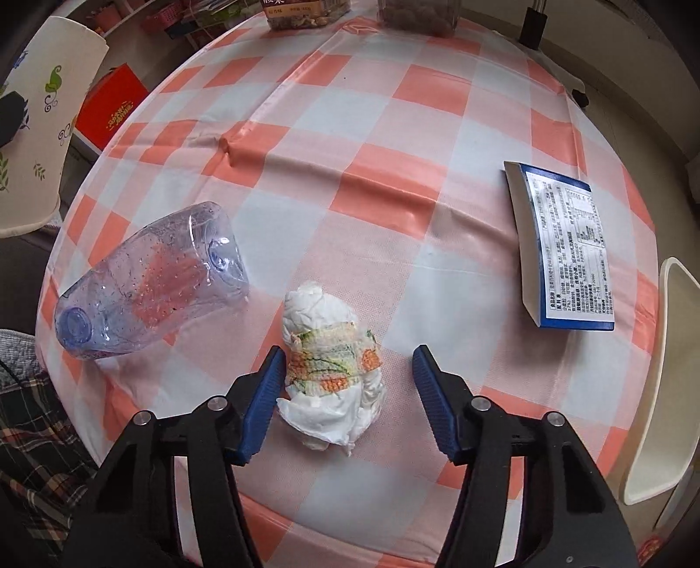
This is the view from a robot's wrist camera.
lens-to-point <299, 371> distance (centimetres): 10.4
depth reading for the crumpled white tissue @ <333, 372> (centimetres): 10.2
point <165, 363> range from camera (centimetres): 13.5
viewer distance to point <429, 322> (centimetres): 12.6
